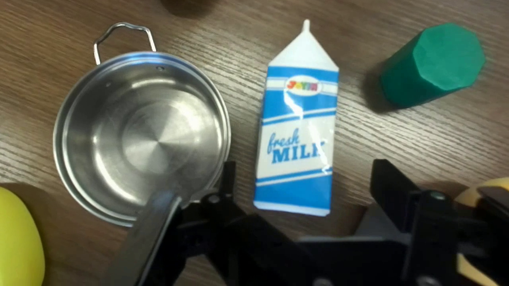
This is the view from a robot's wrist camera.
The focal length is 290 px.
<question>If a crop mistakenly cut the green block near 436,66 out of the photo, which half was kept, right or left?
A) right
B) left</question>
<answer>B</answer>
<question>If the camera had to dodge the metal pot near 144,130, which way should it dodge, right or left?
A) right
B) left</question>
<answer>A</answer>
